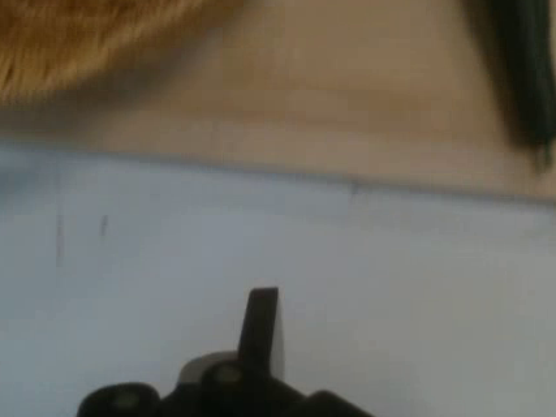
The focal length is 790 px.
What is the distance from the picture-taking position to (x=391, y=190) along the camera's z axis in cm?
37.0

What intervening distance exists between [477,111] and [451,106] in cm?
1.2

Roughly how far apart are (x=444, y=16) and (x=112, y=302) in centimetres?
21.1

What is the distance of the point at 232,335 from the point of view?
14.71 inches

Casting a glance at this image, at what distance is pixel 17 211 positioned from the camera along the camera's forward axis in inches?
15.56

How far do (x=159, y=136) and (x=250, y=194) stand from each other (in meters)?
0.054

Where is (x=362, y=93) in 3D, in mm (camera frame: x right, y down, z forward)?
(41, -56, 376)

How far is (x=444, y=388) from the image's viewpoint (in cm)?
35.7

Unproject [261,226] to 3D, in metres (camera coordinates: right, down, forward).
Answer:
(-0.008, 0.008, 0.377)

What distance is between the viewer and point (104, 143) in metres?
0.391

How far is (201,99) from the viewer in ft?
1.269

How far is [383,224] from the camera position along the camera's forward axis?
36.9cm

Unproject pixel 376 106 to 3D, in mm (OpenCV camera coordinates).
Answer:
(47, -49, 374)

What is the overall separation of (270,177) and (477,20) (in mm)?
125

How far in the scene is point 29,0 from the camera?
395 mm

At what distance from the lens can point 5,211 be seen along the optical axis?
0.396m

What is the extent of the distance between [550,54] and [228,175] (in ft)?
0.523
